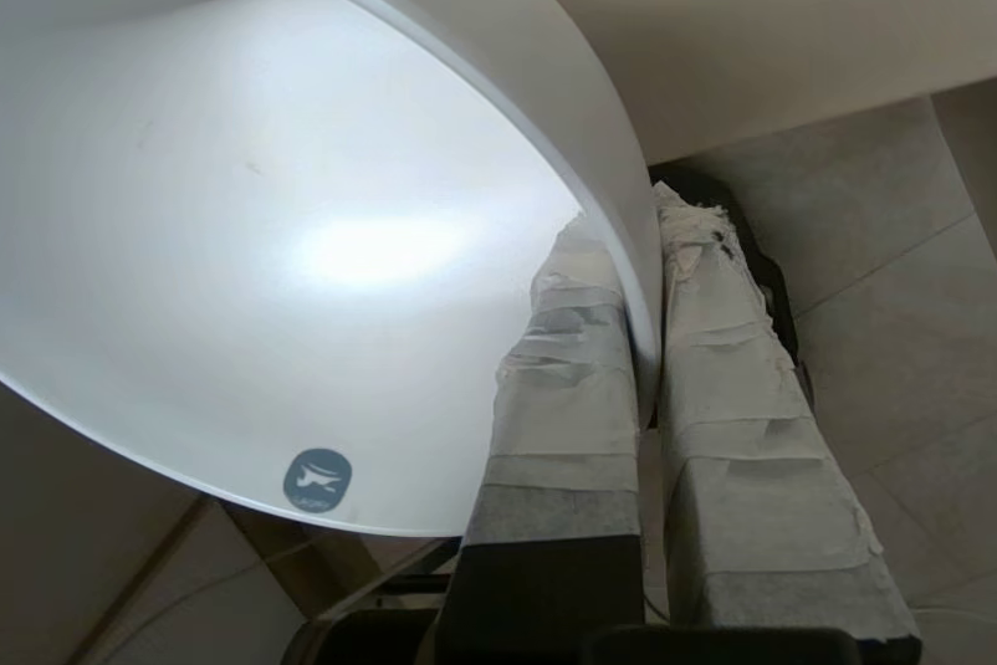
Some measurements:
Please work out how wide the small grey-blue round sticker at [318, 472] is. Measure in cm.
1.2 centimeters
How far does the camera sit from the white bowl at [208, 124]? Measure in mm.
142 millimeters
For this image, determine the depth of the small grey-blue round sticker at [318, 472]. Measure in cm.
15.7 centimeters
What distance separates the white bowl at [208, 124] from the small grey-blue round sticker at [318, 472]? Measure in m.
0.069 meters
